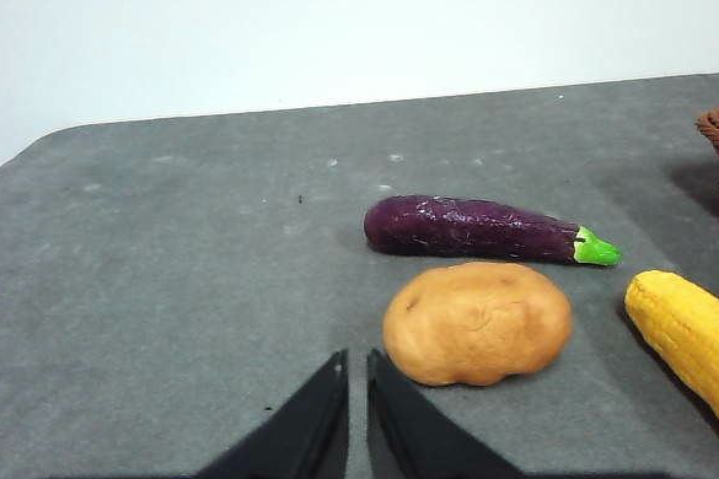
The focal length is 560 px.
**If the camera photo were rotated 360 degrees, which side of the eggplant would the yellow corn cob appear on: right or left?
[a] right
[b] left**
a

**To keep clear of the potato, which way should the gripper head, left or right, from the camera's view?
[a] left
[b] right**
a

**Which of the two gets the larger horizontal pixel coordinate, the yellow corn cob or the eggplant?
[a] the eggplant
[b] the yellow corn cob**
b

